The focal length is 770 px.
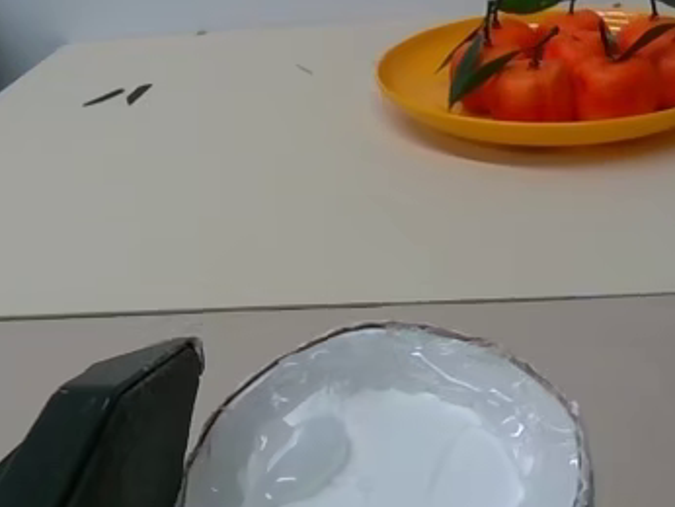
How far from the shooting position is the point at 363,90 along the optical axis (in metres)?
0.474

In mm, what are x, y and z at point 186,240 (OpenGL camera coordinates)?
(-64, 5, -334)

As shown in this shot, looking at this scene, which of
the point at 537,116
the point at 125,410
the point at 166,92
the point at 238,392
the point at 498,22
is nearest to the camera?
the point at 125,410

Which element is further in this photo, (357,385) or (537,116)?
(537,116)

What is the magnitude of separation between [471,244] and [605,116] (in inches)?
4.32

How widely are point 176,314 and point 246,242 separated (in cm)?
5.4

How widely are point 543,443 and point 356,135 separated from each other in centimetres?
33.7

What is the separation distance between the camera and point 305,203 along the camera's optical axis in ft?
1.152

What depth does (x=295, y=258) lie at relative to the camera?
30.9 centimetres

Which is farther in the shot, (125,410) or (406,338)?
(406,338)

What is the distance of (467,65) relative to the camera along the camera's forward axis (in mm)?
381

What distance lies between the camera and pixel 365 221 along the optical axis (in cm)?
32.9

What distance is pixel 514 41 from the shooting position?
402 millimetres

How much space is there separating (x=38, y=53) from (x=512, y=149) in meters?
0.472

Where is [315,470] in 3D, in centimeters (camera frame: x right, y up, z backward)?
(-0.3, -2.6, -8.9)

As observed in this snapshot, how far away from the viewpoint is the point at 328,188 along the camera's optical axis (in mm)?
362

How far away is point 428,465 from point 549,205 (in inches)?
9.78

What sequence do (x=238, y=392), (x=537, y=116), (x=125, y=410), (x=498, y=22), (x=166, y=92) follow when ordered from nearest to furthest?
1. (x=125, y=410)
2. (x=238, y=392)
3. (x=537, y=116)
4. (x=498, y=22)
5. (x=166, y=92)

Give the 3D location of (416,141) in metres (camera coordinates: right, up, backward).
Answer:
(0.040, 0.057, -0.398)

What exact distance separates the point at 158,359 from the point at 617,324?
18.5 centimetres

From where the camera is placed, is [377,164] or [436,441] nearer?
[436,441]

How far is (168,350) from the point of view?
10.0cm

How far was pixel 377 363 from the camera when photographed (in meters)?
0.102
